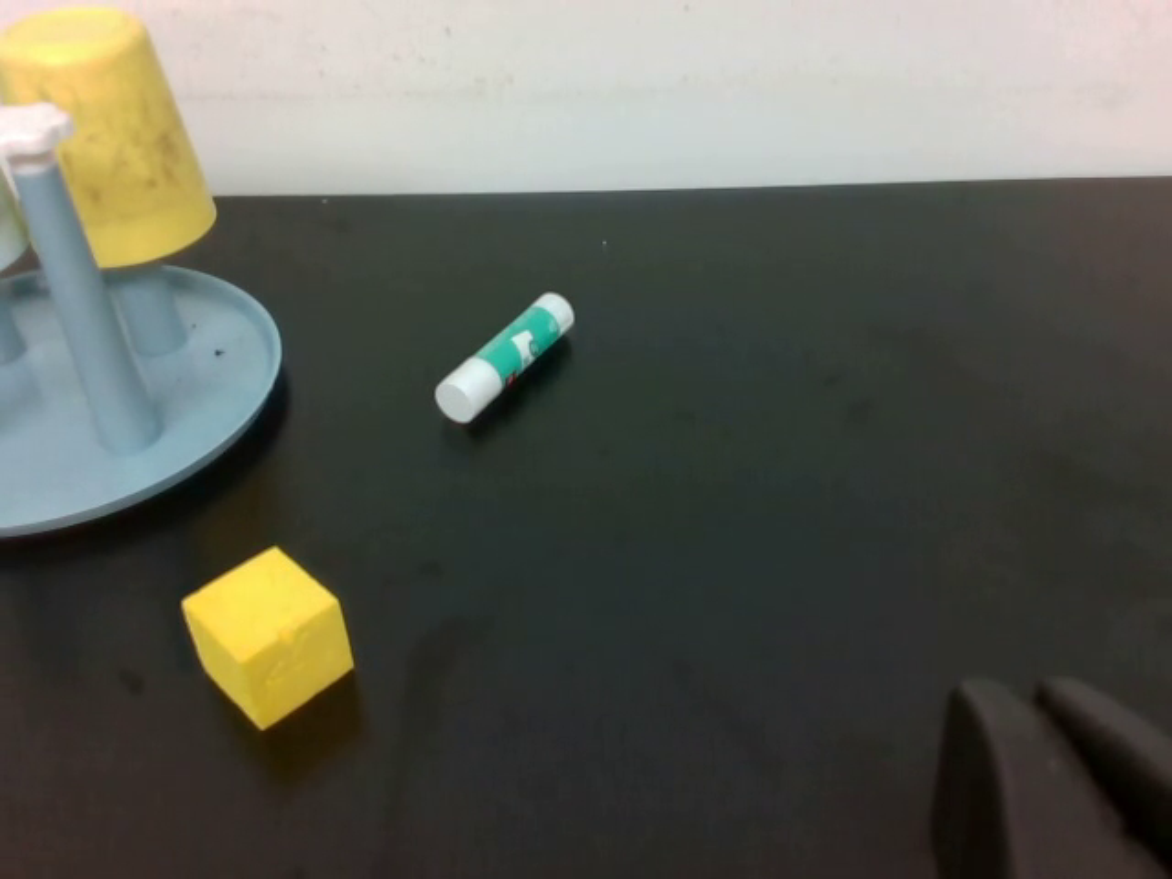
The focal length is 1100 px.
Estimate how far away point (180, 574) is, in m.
0.392
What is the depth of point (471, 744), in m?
0.338
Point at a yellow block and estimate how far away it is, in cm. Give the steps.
Position in the image: (266, 623)
Opposite edges: (229, 571), (312, 696)
Size in pixels = sqrt((312 - 229)^2 + (696 - 571)^2) = 150 px
True size ≈ 4.7 cm
Depth = focal length * true size / size in pixels = 1100 * 4.7 / 150 = 34.5 cm
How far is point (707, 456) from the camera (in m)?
0.441
